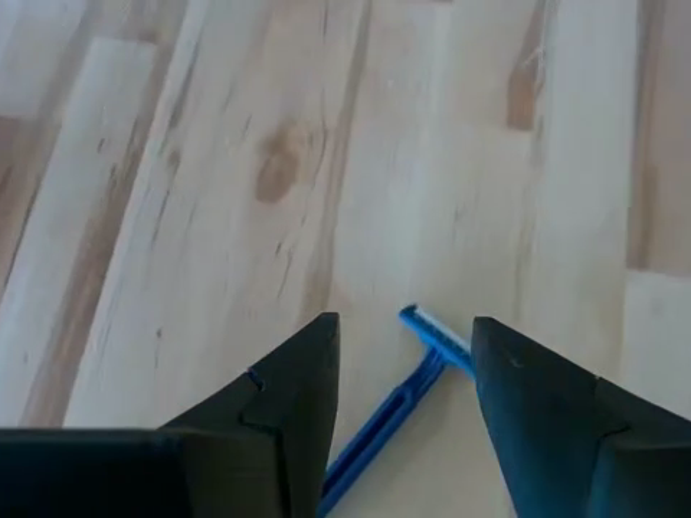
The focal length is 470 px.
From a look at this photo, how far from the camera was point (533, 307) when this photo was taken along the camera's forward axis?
19.1cm

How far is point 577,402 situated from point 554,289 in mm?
138

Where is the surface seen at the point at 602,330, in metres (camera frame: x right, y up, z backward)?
(0.106, -0.029, -0.186)

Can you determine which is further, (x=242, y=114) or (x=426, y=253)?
(x=242, y=114)

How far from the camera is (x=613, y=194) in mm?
199

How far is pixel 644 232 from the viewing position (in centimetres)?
19.4

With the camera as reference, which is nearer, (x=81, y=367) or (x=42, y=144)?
(x=81, y=367)

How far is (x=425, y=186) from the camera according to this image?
0.679 feet

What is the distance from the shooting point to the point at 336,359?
0.094 meters

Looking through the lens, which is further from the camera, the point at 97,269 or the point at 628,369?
the point at 97,269

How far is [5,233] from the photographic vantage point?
8.63 inches

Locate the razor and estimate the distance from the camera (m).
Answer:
(396, 410), 0.179 m

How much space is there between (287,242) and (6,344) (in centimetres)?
13.0

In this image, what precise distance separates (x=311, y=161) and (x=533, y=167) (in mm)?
100

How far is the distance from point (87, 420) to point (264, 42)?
0.623 feet

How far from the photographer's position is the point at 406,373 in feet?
0.621

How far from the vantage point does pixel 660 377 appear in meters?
0.180

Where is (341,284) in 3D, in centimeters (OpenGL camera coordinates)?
(-0.1, -1.1, -20.0)
